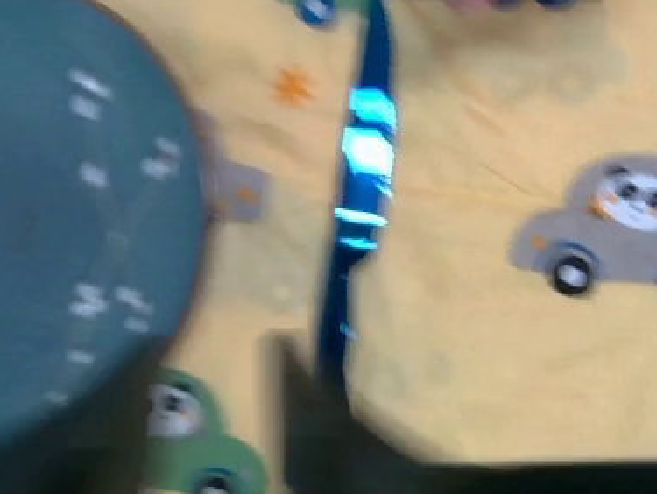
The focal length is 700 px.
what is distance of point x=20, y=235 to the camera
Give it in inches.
11.8

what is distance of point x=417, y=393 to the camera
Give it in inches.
11.4

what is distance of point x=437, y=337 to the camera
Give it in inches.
11.5

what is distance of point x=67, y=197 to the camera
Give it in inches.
11.8

